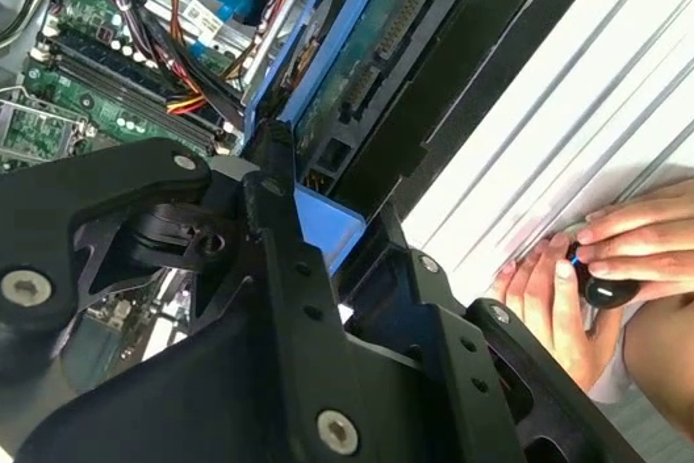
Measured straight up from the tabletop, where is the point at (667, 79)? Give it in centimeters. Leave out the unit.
0.0
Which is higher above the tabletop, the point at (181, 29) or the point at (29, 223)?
point at (29, 223)
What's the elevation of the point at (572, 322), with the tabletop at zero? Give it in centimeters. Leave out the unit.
7.1
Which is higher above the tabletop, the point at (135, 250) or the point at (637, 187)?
point at (135, 250)
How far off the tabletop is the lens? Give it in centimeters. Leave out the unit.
40.5
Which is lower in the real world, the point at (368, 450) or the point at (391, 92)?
point at (391, 92)
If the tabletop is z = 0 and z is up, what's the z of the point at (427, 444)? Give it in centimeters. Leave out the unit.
35.4
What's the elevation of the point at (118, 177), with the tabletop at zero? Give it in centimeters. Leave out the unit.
32.0
